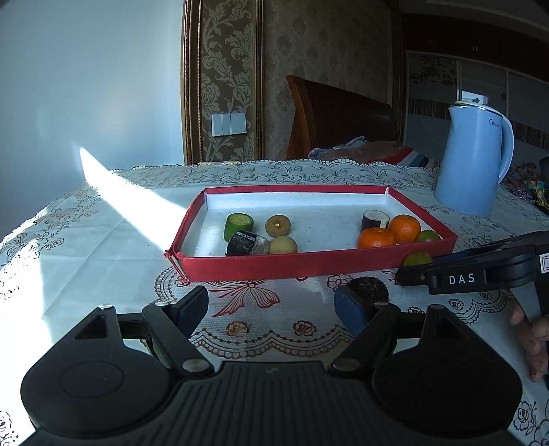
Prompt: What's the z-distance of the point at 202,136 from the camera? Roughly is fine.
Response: 35in

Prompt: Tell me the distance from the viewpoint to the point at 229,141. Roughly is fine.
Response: 39in

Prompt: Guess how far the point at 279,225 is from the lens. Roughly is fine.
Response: 12in

